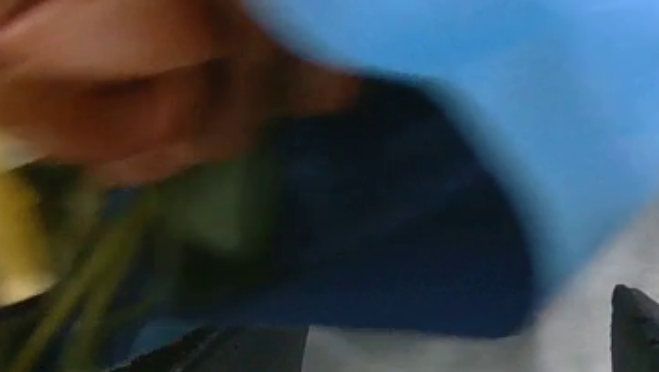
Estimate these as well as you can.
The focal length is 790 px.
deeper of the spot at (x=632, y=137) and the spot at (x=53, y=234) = spot at (x=53, y=234)
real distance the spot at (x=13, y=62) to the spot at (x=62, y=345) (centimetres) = 7
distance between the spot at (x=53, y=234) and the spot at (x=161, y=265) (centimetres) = 2
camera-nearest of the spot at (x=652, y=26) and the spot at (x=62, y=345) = spot at (x=652, y=26)
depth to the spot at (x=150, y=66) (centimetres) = 10
